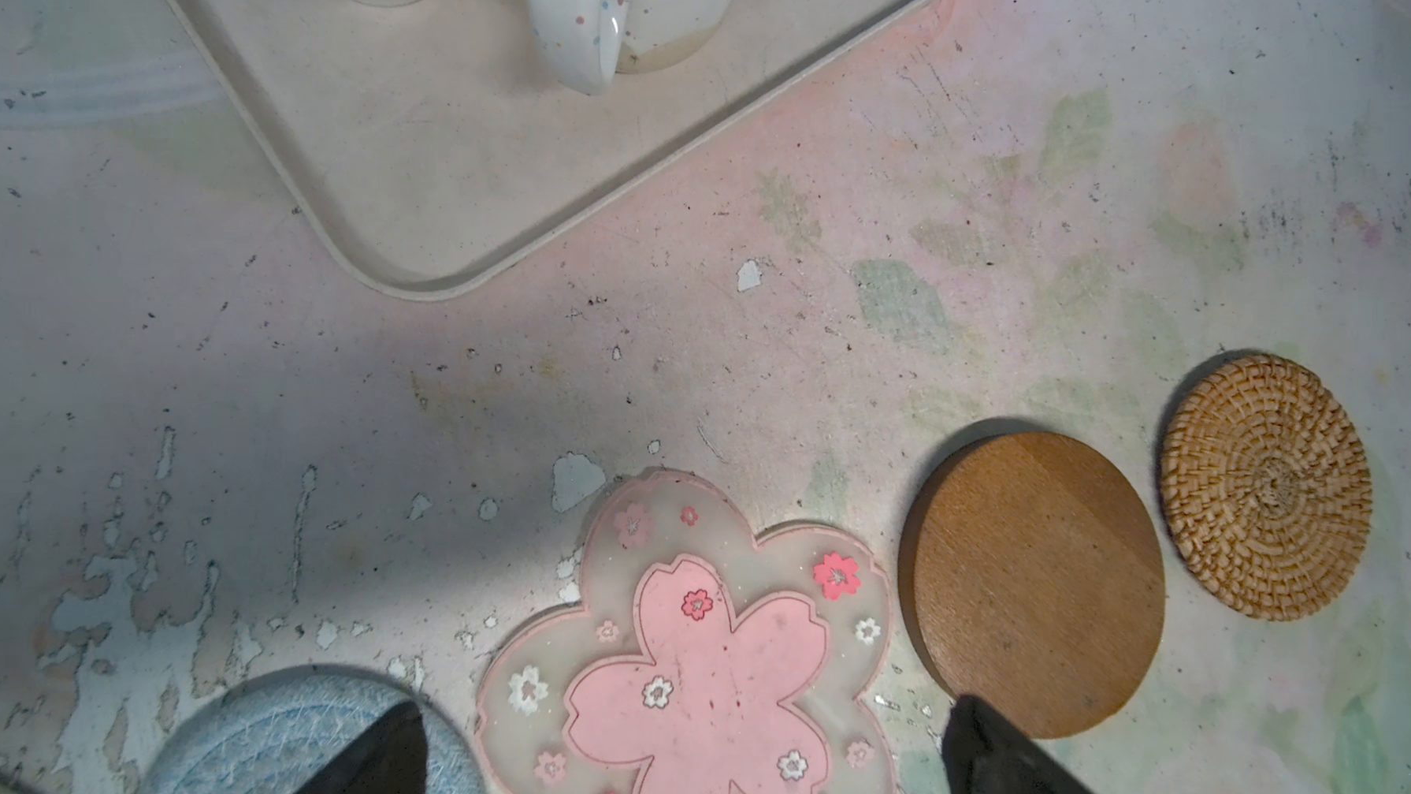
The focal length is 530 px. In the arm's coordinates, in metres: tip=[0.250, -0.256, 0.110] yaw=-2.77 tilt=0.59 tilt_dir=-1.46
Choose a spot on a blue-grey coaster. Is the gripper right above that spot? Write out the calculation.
Blue-grey coaster: pixel (264, 737)
Going straight down, the gripper lands at: (631, 588)
Offset right in the image ≈ -0.117 m
Offset up in the image ≈ -0.038 m
Image right, in the arm's axes = (cos(yaw), sin(yaw)) = (cos(-2.77), sin(-2.77)) = (-0.932, -0.363)
Image up, in the arm's axes = (-sin(yaw), cos(yaw)) = (0.363, -0.932)
Move = offset right × image right + offset up × image up = -0.117 × (-0.932, -0.363) + (-0.038) × (0.363, -0.932) = (0.095, 0.078) m
New position = tip + move = (0.250, -0.256) + (0.095, 0.078) = (0.345, -0.178) m
Distance to move = √(0.095² + 0.078²) = 0.123 m
Lined up (within 0.02 m)? 0.123 ≥ 0.02, so no
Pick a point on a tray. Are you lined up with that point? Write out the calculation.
Tray: pixel (443, 159)
Going straight down, the gripper lands at: (631, 588)
Offset right in the image ≈ -0.070 m
Offset up in the image ≈ 0.146 m
Image right, in the arm's axes = (cos(yaw), sin(yaw)) = (cos(-2.77), sin(-2.77)) = (-0.932, -0.363)
Image up, in the arm's axes = (-sin(yaw), cos(yaw)) = (0.363, -0.932)
Move = offset right × image right + offset up × image up = -0.070 × (-0.932, -0.363) + 0.146 × (0.363, -0.932) = (0.118, -0.111) m
New position = tip + move = (0.250, -0.256) + (0.118, -0.111) = (0.368, -0.367) m
Distance to move = √(0.118² + (-0.111)²) = 0.162 m
Lined up (within 0.02 m)? 0.162 ≥ 0.02, so no
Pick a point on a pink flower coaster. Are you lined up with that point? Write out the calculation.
Pink flower coaster: pixel (673, 717)
Going straight down, the gripper lands at: (631, 588)
Offset right in the image ≈ 0.016 m
Offset up in the image ≈ -0.044 m
Image right, in the arm's axes = (cos(yaw), sin(yaw)) = (cos(-2.77), sin(-2.77)) = (-0.932, -0.363)
Image up, in the arm's axes = (-sin(yaw), cos(yaw)) = (0.363, -0.932)
Move = offset right × image right + offset up × image up = 0.016 × (-0.932, -0.363) + (-0.044) × (0.363, -0.932) = (-0.031, 0.035) m
New position = tip + move = (0.250, -0.256) + (-0.031, 0.035) = (0.219, -0.221) m
Distance to move = √((-0.031)² + 0.035²) = 0.047 m
Lined up (within 0.02 m)? 0.047 ≥ 0.02, so no
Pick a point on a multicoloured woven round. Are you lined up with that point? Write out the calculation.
Multicoloured woven round: pixel (1262, 467)
Going straight down, the gripper lands at: (631, 588)
Offset right in the image ≈ 0.274 m
Offset up in the image ≈ 0.040 m
Image right, in the arm's axes = (cos(yaw), sin(yaw)) = (cos(-2.77), sin(-2.77)) = (-0.932, -0.363)
Image up, in the arm's axes = (-sin(yaw), cos(yaw)) = (0.363, -0.932)
Move = offset right × image right + offset up × image up = 0.274 × (-0.932, -0.363) + 0.040 × (0.363, -0.932) = (-0.241, -0.137) m
New position = tip + move = (0.250, -0.256) + (-0.241, -0.137) = (0.009, -0.393) m
Distance to move = √((-0.241)² + (-0.137)²) = 0.277 m
Lined up (within 0.02 m)? 0.277 ≥ 0.02, so no
